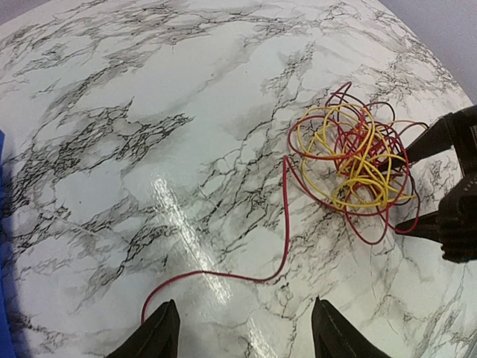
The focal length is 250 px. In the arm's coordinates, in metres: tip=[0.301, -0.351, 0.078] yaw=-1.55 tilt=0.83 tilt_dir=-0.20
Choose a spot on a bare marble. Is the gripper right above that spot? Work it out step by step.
Bare marble: at (147, 112)
Spot straight below the gripper: (222, 301)
Error right in the image ≈ -0.065 m
Error up in the image ≈ 0.143 m
Image right, in the arm's axes = (cos(yaw), sin(yaw)) = (cos(-1.55), sin(-1.55)) = (0.021, -1.000)
Image up, in the arm's axes = (-sin(yaw), cos(yaw)) = (1.000, 0.021)
Move = error right × image right + error up × image up = -0.065 × (0.021, -1.000) + 0.143 × (1.000, 0.021) = (0.142, 0.068) m
Target = tip + move = (0.301, -0.351) + (0.142, 0.068) = (0.443, -0.283) m
Distance to move = √(0.142² + 0.068²) = 0.157 m
Lined up (within 0.02 m)? 0.157 ≥ 0.02, so no
